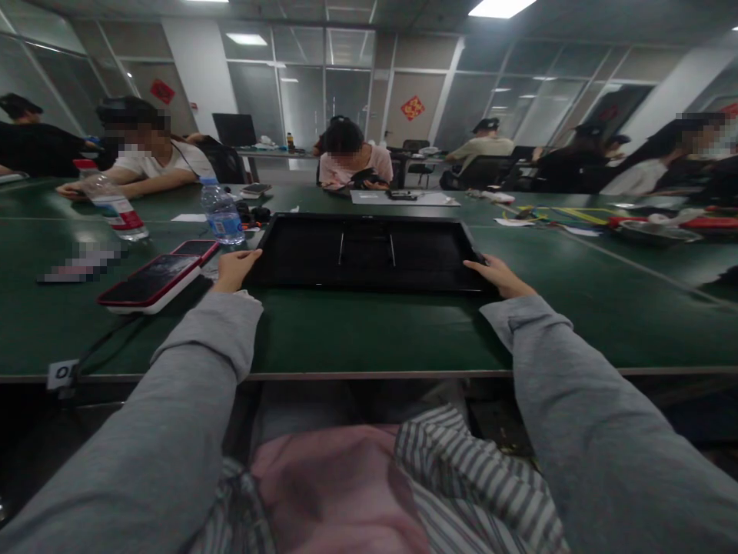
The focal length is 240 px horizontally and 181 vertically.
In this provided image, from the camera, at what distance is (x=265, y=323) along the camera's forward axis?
1.128 feet

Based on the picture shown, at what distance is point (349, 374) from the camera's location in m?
0.298

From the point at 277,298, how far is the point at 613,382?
44.5 cm

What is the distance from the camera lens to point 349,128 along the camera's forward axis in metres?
1.040

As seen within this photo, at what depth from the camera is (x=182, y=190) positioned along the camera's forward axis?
3.489 ft

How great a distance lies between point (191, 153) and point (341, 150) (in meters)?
0.820

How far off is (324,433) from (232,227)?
1.949 feet

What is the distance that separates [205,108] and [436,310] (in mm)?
6886

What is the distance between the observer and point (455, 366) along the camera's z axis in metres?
0.329

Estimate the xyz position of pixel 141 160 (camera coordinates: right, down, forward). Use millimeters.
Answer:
(-1187, -803, 1115)

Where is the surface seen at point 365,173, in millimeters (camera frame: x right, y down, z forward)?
(-26, -747, 1308)

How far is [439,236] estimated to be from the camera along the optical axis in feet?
1.948

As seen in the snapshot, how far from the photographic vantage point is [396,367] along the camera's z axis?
0.317 meters

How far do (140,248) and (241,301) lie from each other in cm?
49.3

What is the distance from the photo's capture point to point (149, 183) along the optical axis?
96.9 centimetres

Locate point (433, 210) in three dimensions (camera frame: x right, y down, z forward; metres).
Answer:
(0.269, -0.369, 1.041)

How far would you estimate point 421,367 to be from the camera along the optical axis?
1.062 feet
